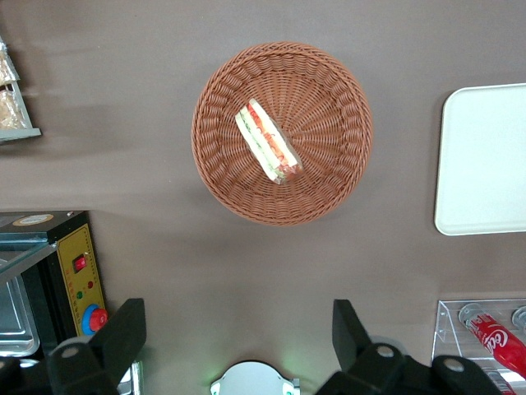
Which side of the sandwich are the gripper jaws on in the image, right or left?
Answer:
left
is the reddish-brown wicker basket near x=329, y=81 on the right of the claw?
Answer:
Yes.
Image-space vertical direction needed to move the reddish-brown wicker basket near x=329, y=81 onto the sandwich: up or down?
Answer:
down
